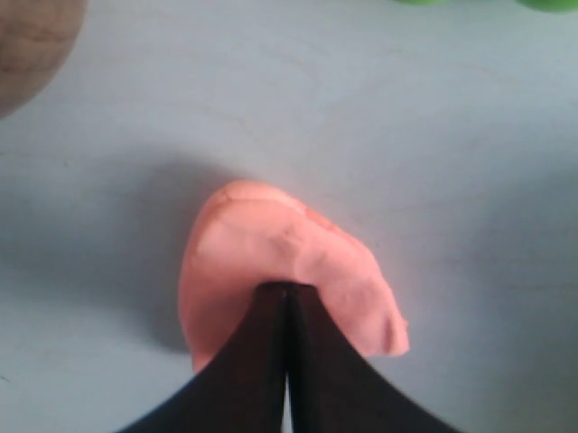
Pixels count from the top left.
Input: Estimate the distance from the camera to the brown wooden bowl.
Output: The camera is separated from the brown wooden bowl by 0.073 m.
